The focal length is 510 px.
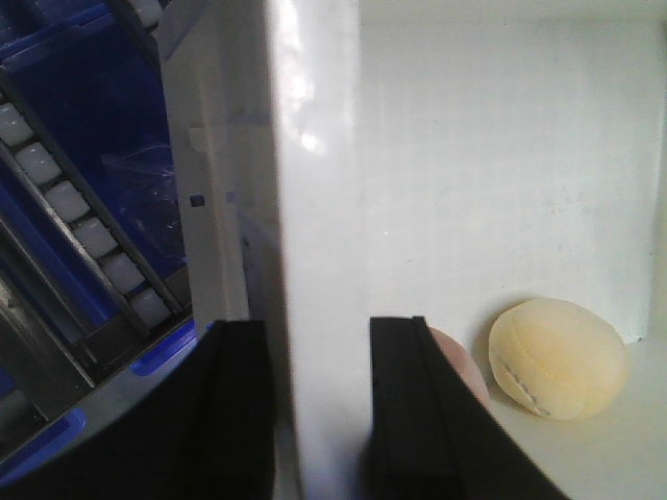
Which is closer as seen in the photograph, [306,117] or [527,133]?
[306,117]

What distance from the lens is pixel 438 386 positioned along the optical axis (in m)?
0.08

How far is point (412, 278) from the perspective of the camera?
33.5 cm

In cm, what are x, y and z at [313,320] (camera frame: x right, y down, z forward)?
(-0.1, 1.5, 8.4)

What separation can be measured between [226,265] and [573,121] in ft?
0.98

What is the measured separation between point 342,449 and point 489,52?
1.013 ft

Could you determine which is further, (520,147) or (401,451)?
(520,147)

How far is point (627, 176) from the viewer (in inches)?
15.31

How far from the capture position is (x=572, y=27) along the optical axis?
35.1 centimetres

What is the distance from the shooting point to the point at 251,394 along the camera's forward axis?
8.2 centimetres

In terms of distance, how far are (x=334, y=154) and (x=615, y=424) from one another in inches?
11.98

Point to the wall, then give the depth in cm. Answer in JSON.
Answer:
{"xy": [312, 207], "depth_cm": 8.2}

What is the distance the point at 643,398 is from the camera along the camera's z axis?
1.078 feet

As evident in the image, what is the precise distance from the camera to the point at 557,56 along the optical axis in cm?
35.2

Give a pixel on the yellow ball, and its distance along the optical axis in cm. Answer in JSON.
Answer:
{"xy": [558, 358], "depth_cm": 30.2}

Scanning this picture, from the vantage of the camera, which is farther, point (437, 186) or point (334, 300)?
point (437, 186)

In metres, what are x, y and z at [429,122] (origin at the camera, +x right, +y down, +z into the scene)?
(0.068, -0.066, 0.326)

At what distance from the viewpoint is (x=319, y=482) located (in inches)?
3.28

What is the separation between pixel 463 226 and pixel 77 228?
286mm
